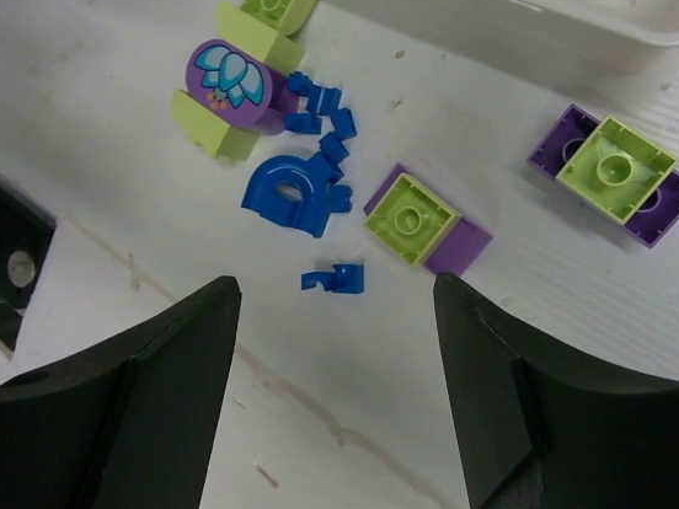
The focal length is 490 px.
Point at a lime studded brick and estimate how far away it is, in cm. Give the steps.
Location: (616, 169)
Edges: (592, 203), (641, 136)
Size in the image = sqrt((641 - 592)^2 + (203 - 136)^2) = 83 px
True size ≈ 3.1 cm
Distance = focal length * true size / size in the image = 490 * 3.1 / 83 = 18.3 cm
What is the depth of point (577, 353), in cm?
8.4
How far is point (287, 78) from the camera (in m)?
0.286
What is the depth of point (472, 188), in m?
0.252
